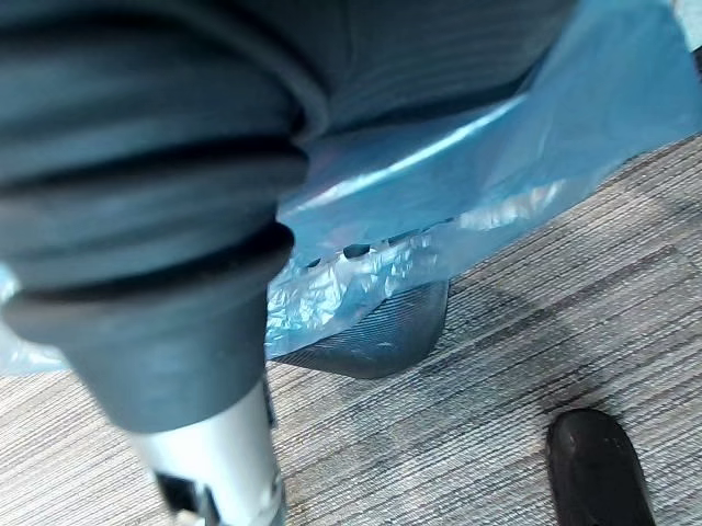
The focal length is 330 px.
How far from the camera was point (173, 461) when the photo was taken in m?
0.070

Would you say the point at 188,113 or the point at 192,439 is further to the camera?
the point at 192,439

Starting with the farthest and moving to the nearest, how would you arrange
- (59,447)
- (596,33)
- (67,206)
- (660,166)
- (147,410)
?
(59,447) → (660,166) → (596,33) → (147,410) → (67,206)

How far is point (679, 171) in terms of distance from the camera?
34.3 centimetres

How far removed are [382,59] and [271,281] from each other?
1.66 inches

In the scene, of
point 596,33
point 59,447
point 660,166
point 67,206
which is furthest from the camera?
point 59,447

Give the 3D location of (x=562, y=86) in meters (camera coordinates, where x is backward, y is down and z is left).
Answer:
(-0.095, -0.055, -0.064)

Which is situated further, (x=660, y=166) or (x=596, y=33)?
(x=660, y=166)

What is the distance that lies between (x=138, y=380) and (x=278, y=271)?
32 mm

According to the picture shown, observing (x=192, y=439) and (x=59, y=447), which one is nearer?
(x=192, y=439)

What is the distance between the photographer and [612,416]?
0.345 meters

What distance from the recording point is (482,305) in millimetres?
380

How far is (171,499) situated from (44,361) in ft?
0.443

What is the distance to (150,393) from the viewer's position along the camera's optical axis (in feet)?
0.205

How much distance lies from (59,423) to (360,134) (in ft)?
2.297

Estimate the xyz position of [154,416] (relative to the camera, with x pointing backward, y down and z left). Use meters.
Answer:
(-0.065, 0.028, 0.037)

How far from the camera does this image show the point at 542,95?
94 mm

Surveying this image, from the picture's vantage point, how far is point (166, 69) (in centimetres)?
3.8

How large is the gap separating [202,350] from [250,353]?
1.1 centimetres

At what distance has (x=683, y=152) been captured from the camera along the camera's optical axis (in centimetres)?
34.5

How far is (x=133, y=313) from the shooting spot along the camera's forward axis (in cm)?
5.2

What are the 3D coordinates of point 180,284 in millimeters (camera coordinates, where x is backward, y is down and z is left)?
(-53, 1, 26)
